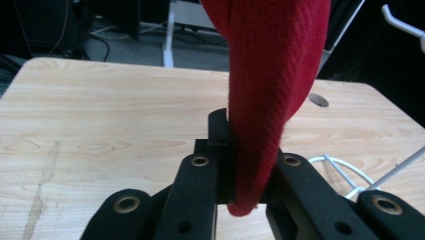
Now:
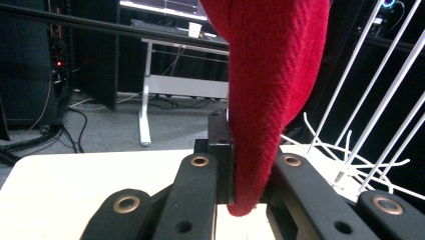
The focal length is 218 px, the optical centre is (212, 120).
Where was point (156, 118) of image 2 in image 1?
[181, 53]
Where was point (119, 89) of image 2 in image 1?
[142, 18]
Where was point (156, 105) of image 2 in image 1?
[182, 39]
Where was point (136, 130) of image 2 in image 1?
[160, 63]
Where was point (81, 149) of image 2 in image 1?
hidden
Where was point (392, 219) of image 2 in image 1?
on the gripper
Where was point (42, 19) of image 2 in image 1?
out of view
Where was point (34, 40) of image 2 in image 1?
out of view
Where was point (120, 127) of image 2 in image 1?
[144, 59]
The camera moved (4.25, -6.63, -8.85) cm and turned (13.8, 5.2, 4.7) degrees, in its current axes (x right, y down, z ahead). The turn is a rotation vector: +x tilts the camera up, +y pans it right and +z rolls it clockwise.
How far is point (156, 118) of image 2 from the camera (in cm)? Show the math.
Match in image 1: (181, 53)
Lens distortion: small
Without the rotation = (181, 53) rotated by (-13.8, -5.2, -4.7) degrees = (159, 110)
Parallax in y = 110 - 118 = -8 px, too small to triangulate
Estimated depth ≈ 181.6 cm
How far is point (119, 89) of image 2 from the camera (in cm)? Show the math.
Match in image 1: (142, 18)
Lens distortion: small
Without the rotation = (142, 18) rotated by (-13.8, -5.2, -4.7) degrees = (120, 81)
Parallax in y = 81 - 89 = -8 px, too small to triangulate
Estimated depth ≈ 200.6 cm
